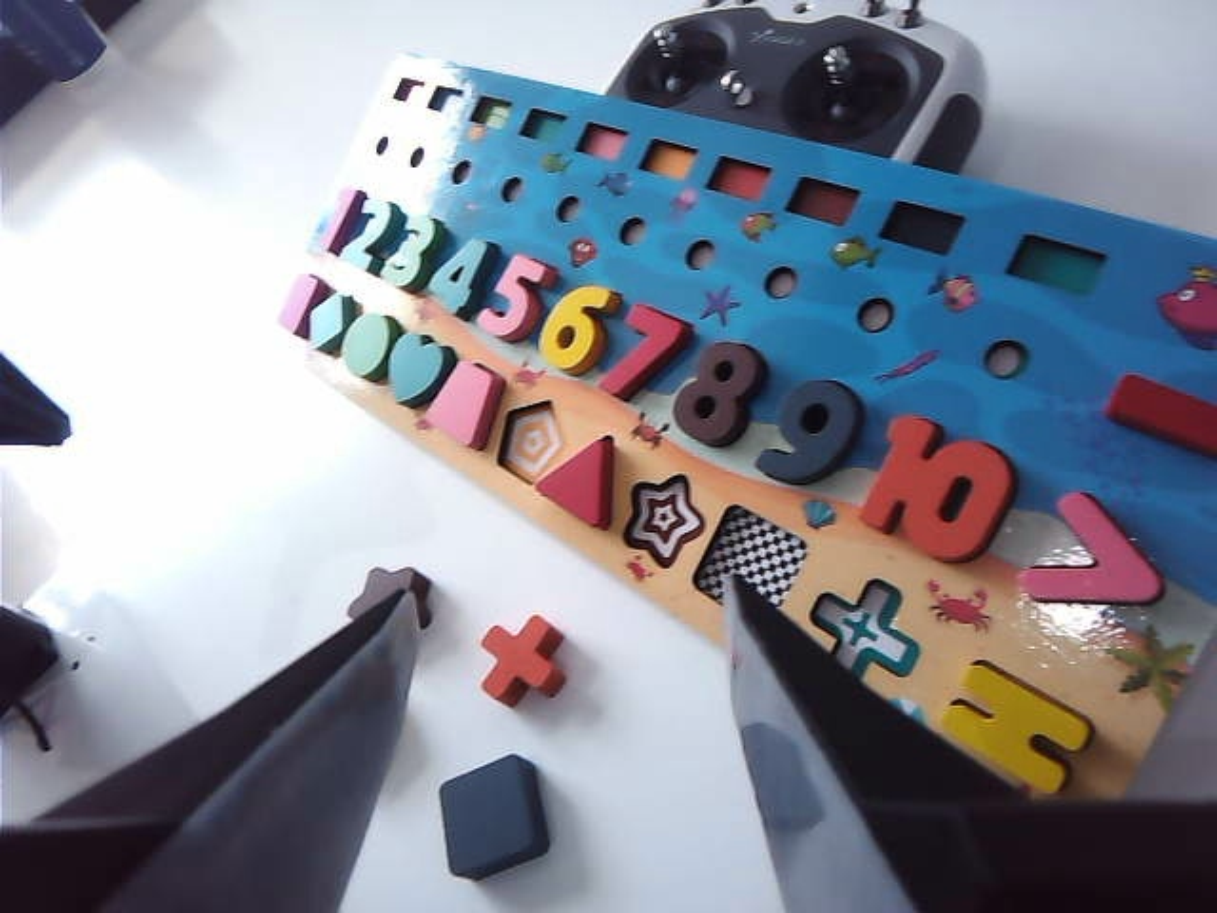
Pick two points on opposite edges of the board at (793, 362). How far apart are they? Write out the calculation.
Actual size ≈ 17.9 cm
Edges: (673, 611), (891, 161)
Size in pixels = √((891 - 673)² + (611 - 161)²) = 500 px
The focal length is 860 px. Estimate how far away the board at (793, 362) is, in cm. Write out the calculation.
Depth = focal length × actual size / size in pixels = 860 × 17.9 / 500 = 30.8 cm
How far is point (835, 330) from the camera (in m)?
0.306
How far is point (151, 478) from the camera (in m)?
0.456
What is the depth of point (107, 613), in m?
0.419
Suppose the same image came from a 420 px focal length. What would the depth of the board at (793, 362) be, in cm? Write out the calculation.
Depth = focal length × actual size / size in pixels = 420 × 17.9 / 500 = 15.0 cm
